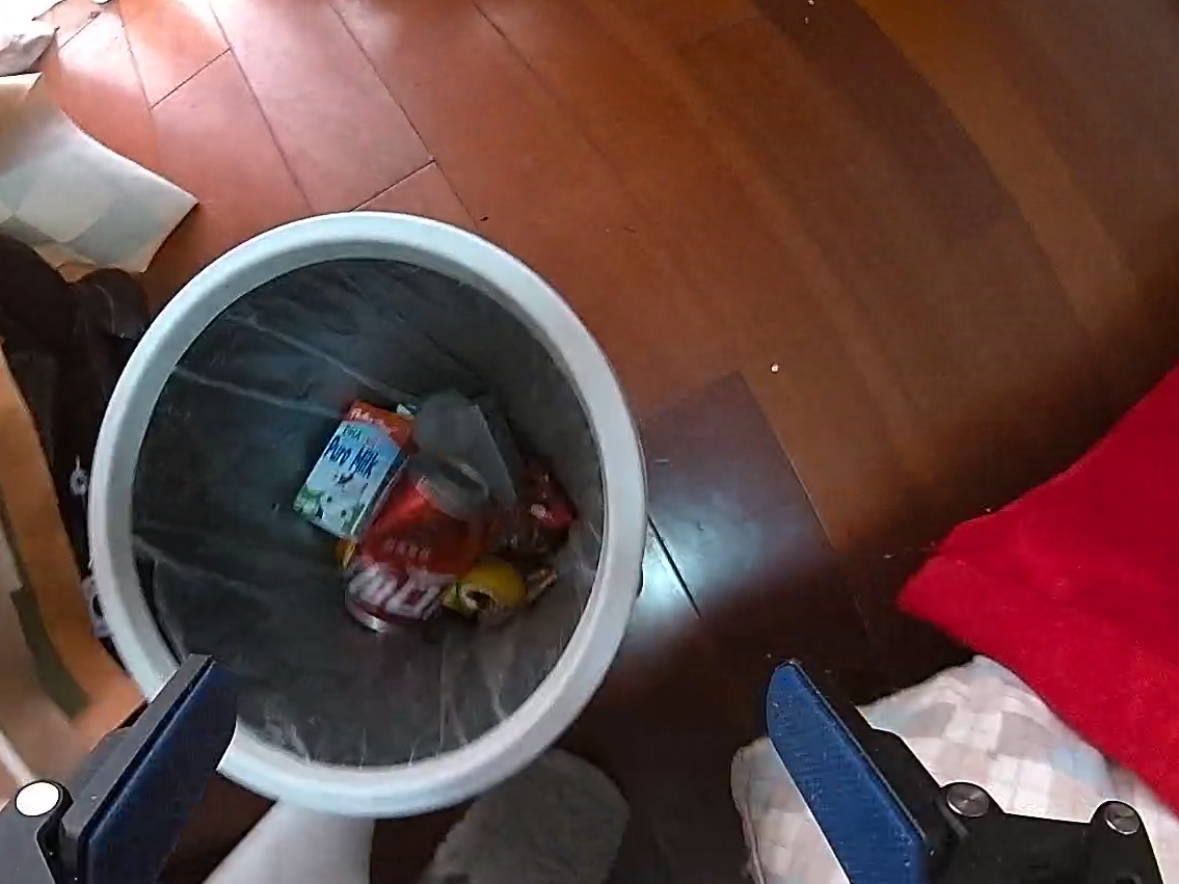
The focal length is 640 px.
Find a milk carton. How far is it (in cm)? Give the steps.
Pixel: (349, 474)
Edge pixels: (321, 528), (387, 410)
Size in pixels = √((387 - 321)² + (528 - 410)²) = 135 px
Real size ≈ 9.2 cm
Distance from the camera = focal length · real size / size in pixels = 640 · 9.2 / 135 = 43.6 cm
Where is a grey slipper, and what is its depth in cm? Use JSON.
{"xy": [516, 853], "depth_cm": 43.0}
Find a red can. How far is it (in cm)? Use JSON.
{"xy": [401, 568], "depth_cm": 38.9}
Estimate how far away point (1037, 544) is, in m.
0.277
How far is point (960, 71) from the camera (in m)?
0.441
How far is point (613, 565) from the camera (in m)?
0.224
